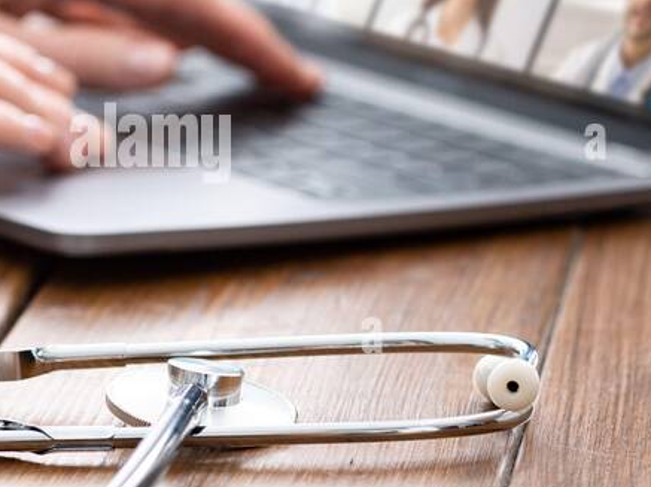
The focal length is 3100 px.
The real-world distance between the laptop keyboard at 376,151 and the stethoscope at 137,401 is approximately 21.4 cm.
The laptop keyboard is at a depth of 94.3 cm.
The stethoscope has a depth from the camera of 75.1 cm.
